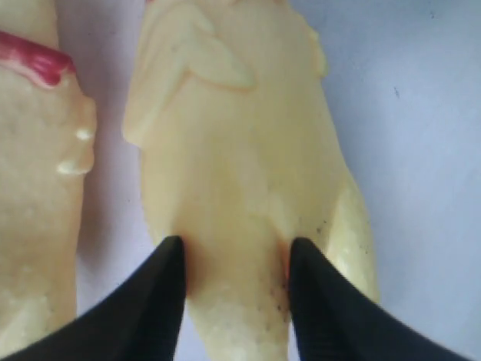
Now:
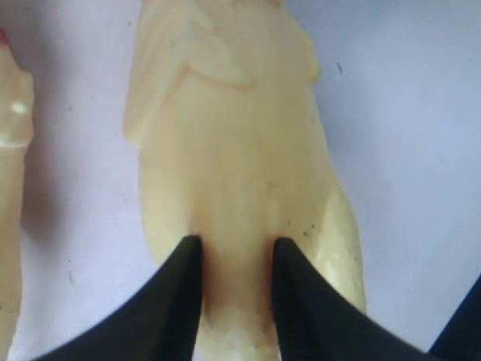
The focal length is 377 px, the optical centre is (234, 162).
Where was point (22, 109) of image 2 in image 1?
[86, 136]
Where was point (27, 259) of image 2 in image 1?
[76, 280]
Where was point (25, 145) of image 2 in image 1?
[86, 171]
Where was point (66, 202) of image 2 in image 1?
[118, 224]
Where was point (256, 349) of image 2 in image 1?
moved
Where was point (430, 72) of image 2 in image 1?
out of view
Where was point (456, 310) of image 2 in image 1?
out of view
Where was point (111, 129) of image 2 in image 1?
hidden
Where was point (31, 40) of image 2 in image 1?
[92, 64]
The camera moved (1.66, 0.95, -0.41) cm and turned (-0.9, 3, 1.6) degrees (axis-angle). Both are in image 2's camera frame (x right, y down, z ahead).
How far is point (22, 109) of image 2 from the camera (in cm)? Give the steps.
Match in image 1: (86, 136)
Lens distortion: small
Corrected for the turn = (86, 136) rotated by (0.9, -3, -1.6) degrees = (62, 134)
Disparity in x = 62 - 22 = 40 px
Pixels from centre = 62 - 234 = -172 px
Depth = (focal length * move right - pixels from centre * move ahead) / disparity = (377 * 1.66 - (-172) * (-0.41)) / 40 = (625.82 - 70.52) / 40 = 555.3 / 40 = 13.9 cm
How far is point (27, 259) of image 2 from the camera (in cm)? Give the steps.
Match in image 1: (76, 280)
Lens distortion: small
Corrected for the turn = (76, 280) rotated by (0.9, -3, -1.6) degrees = (56, 281)
Disparity in x = 56 - 27 = 29 px
Pixels from centre = 56 - 234 = -178 px
Depth = (focal length * move right - pixels from centre * move ahead) / disparity = (377 * 1.66 - (-178) * (-0.41)) / 29 = (625.82 - 72.98) / 29 = 552.84 / 29 = 19.1 cm
